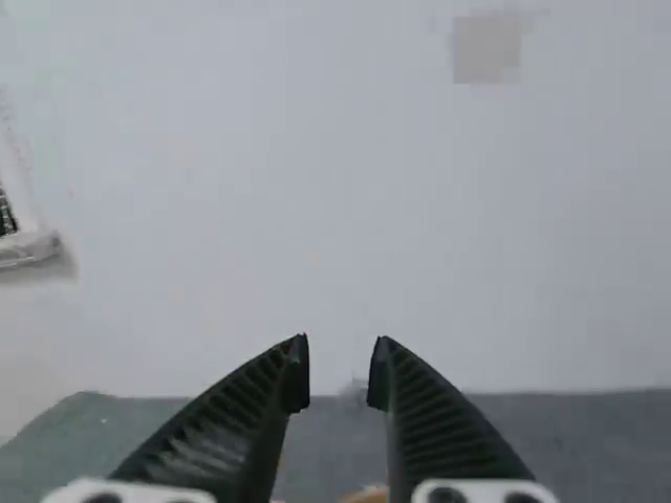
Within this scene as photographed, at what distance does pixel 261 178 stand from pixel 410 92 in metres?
0.18

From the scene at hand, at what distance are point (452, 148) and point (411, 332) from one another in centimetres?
21.7

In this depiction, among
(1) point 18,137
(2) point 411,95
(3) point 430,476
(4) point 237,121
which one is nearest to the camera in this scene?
(3) point 430,476

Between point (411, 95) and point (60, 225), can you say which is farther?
point (60, 225)

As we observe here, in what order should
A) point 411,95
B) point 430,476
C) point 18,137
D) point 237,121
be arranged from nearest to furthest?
point 430,476 < point 411,95 < point 237,121 < point 18,137

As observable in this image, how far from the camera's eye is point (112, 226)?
599 millimetres

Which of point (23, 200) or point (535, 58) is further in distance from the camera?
point (23, 200)

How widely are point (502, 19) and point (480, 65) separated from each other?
0.04m

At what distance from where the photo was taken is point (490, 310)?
50.3 cm

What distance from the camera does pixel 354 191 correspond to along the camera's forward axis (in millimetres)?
488

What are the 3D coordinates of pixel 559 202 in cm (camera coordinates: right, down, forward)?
(19.4, -4.5, 43.3)

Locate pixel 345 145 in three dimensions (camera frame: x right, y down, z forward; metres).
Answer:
(-0.001, -0.106, 0.470)

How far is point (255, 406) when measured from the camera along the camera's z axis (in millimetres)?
95

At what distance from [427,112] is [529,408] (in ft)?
1.04

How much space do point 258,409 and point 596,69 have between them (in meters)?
0.40

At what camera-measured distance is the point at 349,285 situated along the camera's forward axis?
1.772 ft

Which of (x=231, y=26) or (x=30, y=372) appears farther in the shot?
(x=30, y=372)

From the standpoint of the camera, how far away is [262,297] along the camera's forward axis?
583mm

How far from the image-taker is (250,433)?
8.8cm

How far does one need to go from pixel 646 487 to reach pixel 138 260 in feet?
1.93

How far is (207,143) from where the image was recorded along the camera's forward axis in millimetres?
512

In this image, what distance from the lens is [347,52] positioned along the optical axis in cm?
43.2

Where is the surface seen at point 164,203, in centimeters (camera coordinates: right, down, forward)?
(-21.6, -5.7, 56.2)
